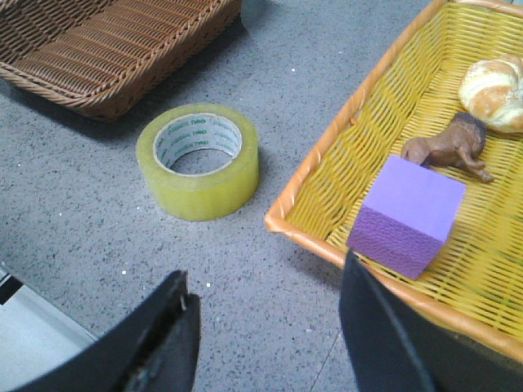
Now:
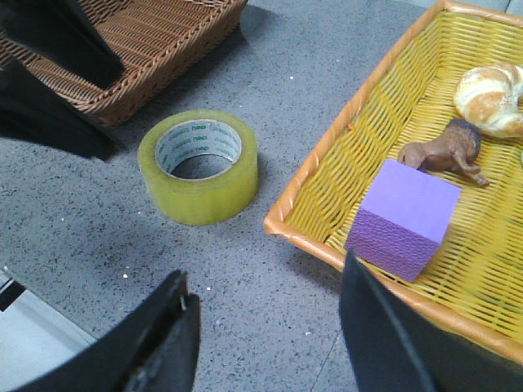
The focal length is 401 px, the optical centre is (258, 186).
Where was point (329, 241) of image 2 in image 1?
[331, 238]
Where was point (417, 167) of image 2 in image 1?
[421, 163]
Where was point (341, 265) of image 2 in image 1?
[342, 263]
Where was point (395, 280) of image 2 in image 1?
[398, 278]
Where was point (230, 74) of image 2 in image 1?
[231, 66]
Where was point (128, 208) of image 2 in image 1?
[127, 203]
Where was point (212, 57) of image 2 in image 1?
[212, 48]
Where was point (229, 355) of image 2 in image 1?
[229, 352]
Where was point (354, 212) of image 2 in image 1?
[356, 209]
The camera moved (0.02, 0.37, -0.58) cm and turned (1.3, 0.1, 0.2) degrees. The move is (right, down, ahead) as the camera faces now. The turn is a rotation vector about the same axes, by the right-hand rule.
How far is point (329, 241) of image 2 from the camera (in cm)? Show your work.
Match in image 1: (331, 238)
Lens distortion: small
Corrected for the turn = (331, 238) rotated by (-1.3, -0.1, -0.2) degrees = (331, 247)
Parallax in y = 247 − 241 = 6 px, too small to triangulate
Estimated depth ≈ 34.1 cm
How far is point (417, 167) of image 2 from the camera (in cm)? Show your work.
Match in image 1: (421, 163)
Lens distortion: small
Corrected for the turn = (421, 163) rotated by (-1.3, -0.1, -0.2) degrees = (420, 172)
Parallax in y = 172 − 167 = 5 px, too small to triangulate
Estimated depth ≈ 37.5 cm
